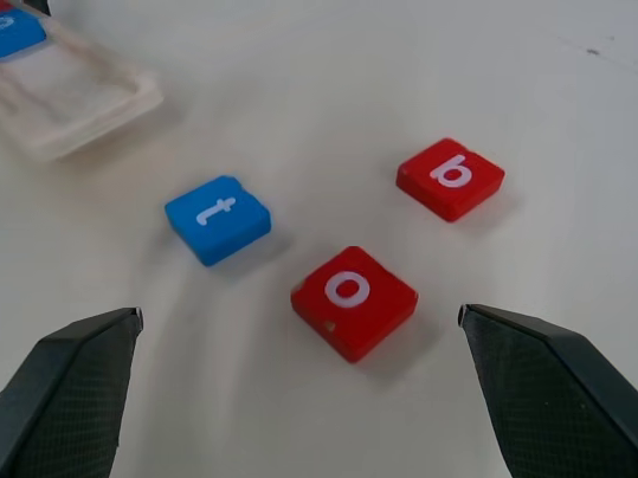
If someone behind the camera can't find the blue tile near [218, 218], should I say check to the left or right of the red tile near [352, 301]?
=> left
Counting the blue tile near [218, 218] and the red tile near [352, 301], how many lie further left in the image than the red tile near [352, 301]: one or none?
=> one
If the screen darkens row by row starting at the top, which of the red tile near [352, 301] or the blue tile near [218, 218] goes dark first?
=> the blue tile
If a horizontal line sweeps up the photo from its bottom edge, which would it touch first, the blue tile near [218, 218] or the red tile near [352, 301]?
=> the red tile
